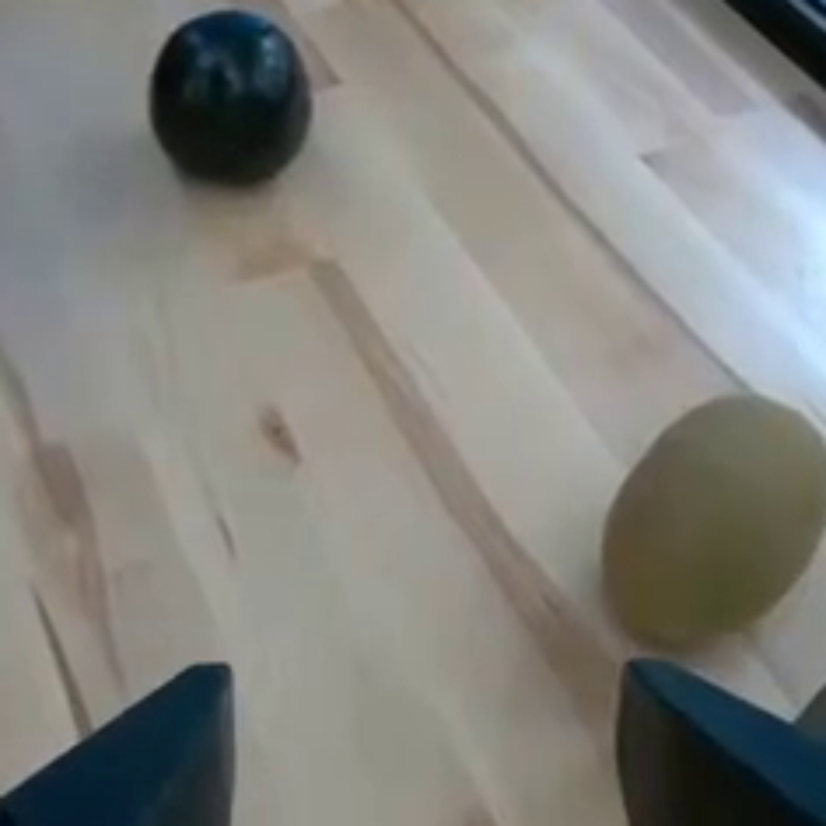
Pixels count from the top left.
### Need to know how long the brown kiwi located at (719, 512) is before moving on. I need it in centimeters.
7 cm

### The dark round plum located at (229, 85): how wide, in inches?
2 in

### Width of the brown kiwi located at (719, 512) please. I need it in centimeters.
5 cm

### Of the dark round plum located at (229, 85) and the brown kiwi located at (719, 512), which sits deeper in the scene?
the dark round plum

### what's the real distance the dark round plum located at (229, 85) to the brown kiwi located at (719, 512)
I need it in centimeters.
23 cm

